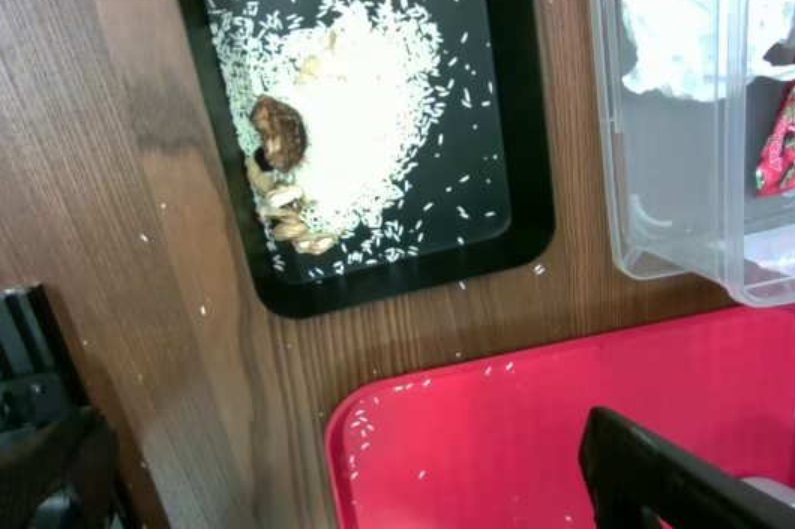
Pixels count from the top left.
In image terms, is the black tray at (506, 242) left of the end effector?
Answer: no
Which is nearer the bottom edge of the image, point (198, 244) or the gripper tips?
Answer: The gripper tips are closer to the bottom edge than point (198, 244).
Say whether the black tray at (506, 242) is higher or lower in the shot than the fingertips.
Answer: In the shot, the black tray at (506, 242) appears higher than the fingertips.
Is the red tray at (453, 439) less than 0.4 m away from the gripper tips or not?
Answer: yes
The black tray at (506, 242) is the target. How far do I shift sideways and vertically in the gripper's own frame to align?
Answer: Go 10.9 cm to the right and 6.5 cm down.
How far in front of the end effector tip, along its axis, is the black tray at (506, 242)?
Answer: The black tray at (506, 242): 23.9 cm.
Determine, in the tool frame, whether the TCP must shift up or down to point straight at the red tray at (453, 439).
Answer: In the end effector's frame, pointing straight at the red tray at (453, 439) requires the gripper to move down.
